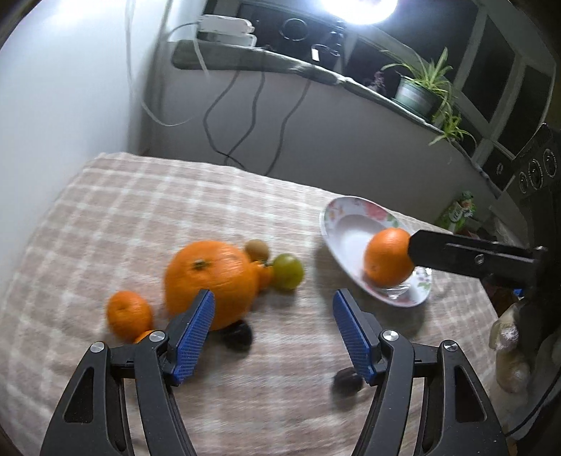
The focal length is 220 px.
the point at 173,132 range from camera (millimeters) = 518
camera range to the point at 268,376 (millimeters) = 146
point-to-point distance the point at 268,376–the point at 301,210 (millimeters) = 224
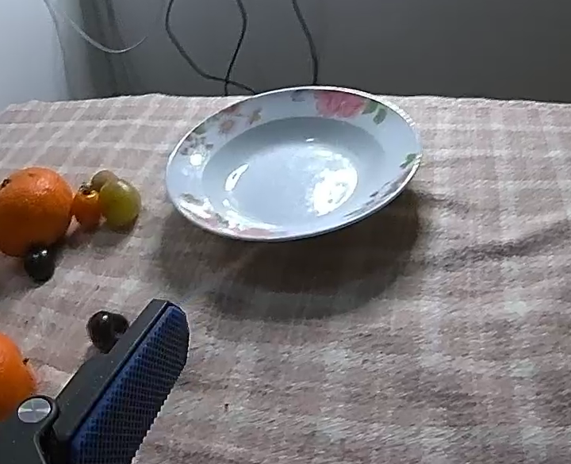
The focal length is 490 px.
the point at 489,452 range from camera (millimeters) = 201
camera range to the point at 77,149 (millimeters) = 464
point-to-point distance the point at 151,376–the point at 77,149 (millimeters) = 425
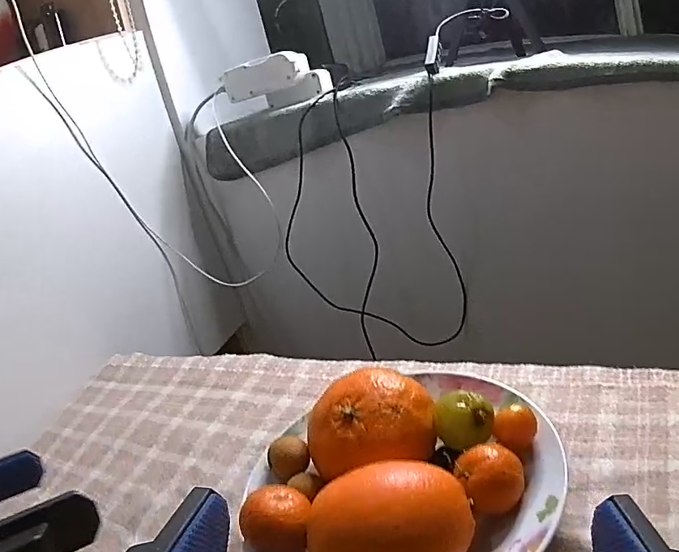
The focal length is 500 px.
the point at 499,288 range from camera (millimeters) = 632
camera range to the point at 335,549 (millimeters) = 189
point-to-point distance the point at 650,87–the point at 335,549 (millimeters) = 529
